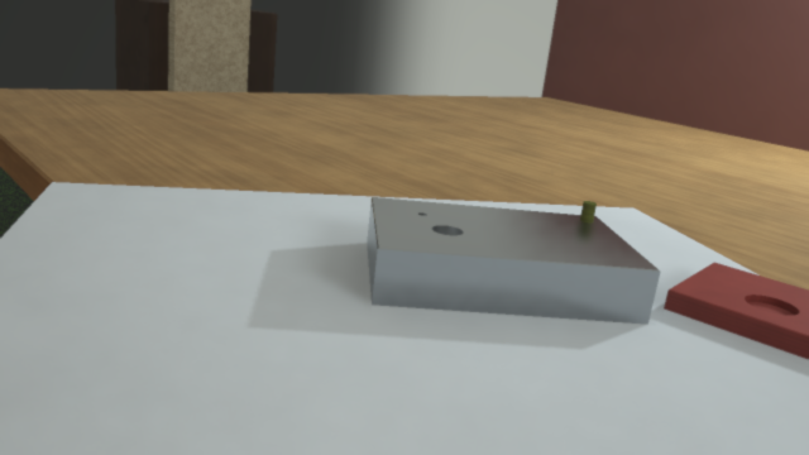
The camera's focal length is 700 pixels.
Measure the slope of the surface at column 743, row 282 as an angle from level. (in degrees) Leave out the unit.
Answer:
0
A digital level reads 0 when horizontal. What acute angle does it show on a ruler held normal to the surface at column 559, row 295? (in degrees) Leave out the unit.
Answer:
0
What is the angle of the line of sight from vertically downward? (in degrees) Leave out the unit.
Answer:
73
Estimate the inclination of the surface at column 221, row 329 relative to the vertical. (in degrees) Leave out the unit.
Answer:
90
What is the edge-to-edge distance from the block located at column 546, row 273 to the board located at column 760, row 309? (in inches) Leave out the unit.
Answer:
0.7
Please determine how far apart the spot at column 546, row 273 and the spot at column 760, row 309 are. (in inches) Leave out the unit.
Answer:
4.7
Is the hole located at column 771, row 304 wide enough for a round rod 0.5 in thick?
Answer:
yes
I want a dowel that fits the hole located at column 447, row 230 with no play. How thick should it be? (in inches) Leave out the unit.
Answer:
0.6
